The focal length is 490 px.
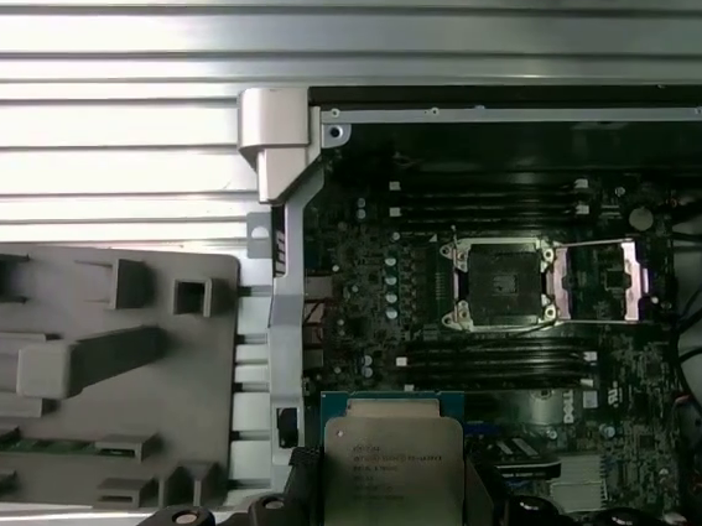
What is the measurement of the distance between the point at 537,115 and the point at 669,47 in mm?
280

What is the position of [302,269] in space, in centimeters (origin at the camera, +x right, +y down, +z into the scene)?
(-2.5, 0.3, 25.6)

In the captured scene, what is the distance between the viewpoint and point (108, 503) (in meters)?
0.375

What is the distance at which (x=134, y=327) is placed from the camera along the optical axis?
38.4 centimetres

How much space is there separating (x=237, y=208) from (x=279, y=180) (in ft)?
0.585

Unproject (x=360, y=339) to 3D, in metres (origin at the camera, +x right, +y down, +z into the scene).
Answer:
(0.008, 0.061, 0.387)

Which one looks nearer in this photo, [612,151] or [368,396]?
[368,396]

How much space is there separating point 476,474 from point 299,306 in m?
0.133

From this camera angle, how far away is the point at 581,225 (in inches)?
15.46

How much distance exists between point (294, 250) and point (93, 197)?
0.817ft

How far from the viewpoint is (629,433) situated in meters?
0.386

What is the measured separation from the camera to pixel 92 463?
0.395 m

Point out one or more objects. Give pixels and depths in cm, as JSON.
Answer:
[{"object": "cpu", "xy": [393, 473], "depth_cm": 14.7}, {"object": "open computer case", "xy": [276, 134], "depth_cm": 24.4}, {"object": "grey plastic fixture", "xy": [94, 368], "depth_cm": 29.7}, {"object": "slatted tabletop", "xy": [119, 157], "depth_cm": 41.6}, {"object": "socket", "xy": [502, 285], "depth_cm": 38.9}]

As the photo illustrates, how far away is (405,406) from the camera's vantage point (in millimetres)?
155

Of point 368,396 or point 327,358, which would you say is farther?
point 327,358

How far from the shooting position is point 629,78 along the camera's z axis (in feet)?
1.382

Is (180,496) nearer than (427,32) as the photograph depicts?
Yes

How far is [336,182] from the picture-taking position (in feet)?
1.291
